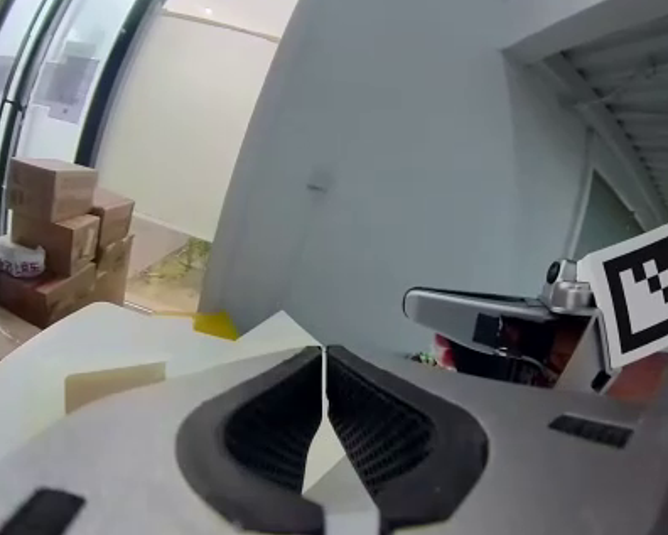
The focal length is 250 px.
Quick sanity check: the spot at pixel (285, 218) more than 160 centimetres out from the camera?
no

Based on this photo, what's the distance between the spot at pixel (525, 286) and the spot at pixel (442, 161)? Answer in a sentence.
My estimate is 110.3 centimetres.

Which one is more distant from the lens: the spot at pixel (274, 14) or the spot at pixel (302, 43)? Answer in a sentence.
The spot at pixel (274, 14) is deeper.

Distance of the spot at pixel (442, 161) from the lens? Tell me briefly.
Estimated at 117.6 centimetres.

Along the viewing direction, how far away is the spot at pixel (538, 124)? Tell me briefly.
Around 125.8 centimetres.

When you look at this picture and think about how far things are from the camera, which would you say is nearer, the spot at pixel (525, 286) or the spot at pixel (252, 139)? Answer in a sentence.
That would be the spot at pixel (252, 139).

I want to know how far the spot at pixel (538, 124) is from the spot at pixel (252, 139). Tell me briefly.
Looks like 177.4 centimetres.

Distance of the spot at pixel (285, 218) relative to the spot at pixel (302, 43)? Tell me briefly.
Roughly 81.7 centimetres.

